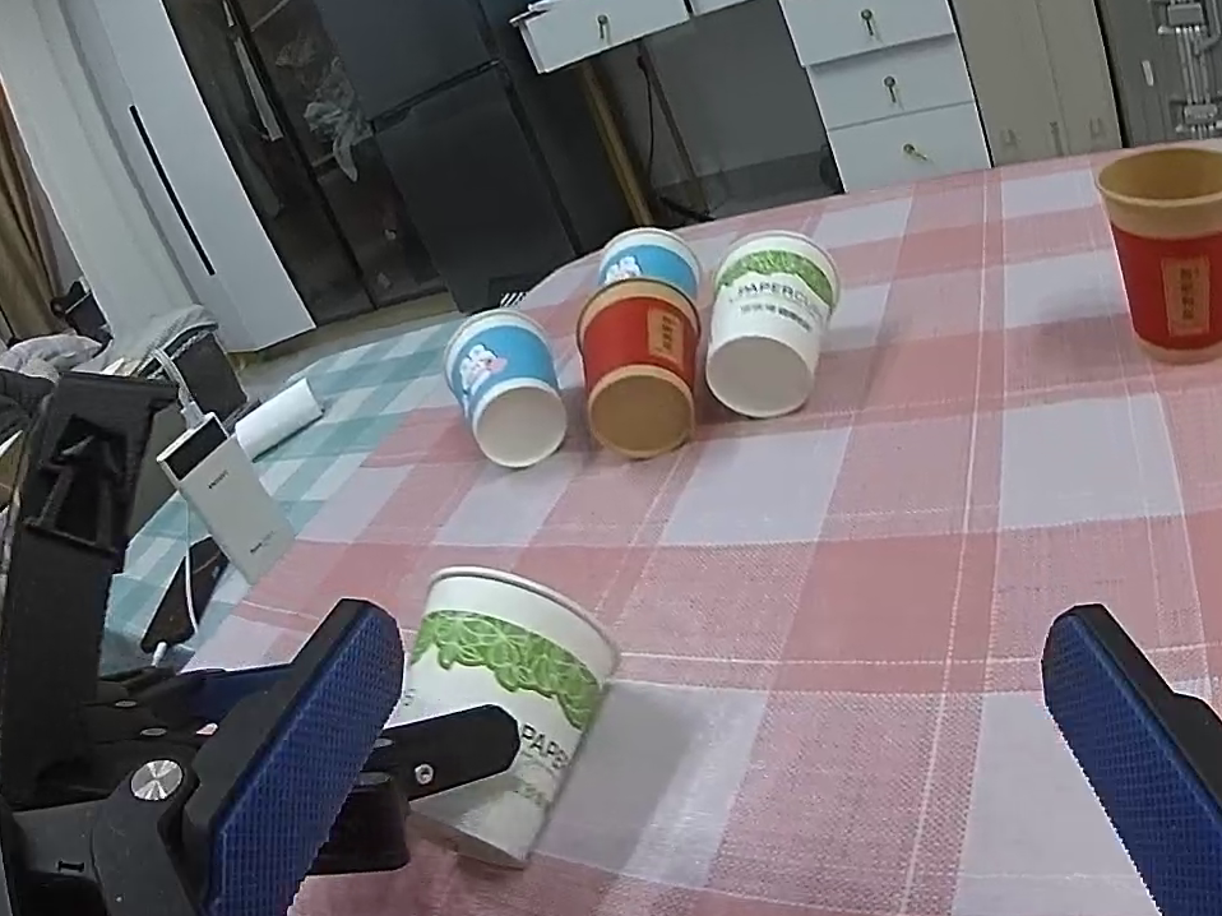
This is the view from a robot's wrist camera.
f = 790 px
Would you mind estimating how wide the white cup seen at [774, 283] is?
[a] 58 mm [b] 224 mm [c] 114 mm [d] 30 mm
[a]
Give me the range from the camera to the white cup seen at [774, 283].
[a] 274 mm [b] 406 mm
[b]
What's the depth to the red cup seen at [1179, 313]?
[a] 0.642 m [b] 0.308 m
[b]
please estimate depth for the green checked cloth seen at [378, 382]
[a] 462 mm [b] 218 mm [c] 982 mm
[c]
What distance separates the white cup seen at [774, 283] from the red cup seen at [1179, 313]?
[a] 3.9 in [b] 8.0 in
[b]
